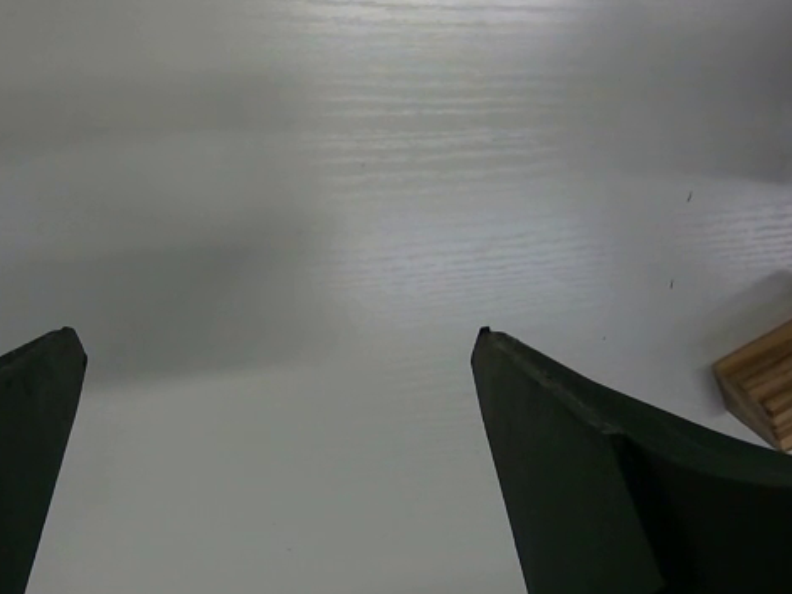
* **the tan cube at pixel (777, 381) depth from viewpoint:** 0.25m.
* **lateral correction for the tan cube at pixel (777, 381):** Right.
